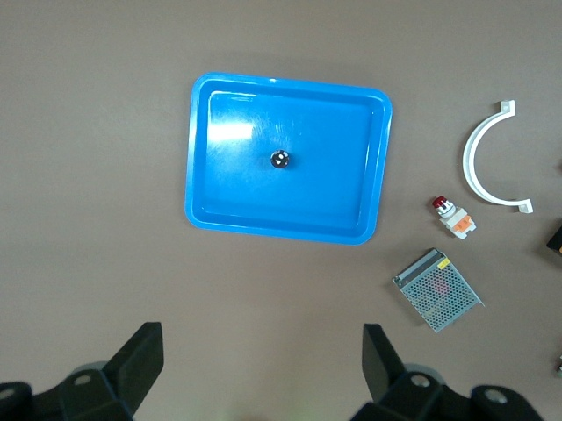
1. Check: the surface at (281, 99) nearer than 1 m to camera?
Yep
2. What's the depth to the surface at (58, 237), in metres? No need to be exact.
Around 0.63 m
3. What is the Euclidean distance between the surface at (30, 91) and the surface at (438, 229), in metres? No need to be exact.
Around 0.76 m
4. Less than 0.4 m from the camera: is that where the surface at (9, 156) is?
Nope
5. Give me the depth of the surface at (468, 245). Give it in metres. No need to be exact.
Around 0.62 m
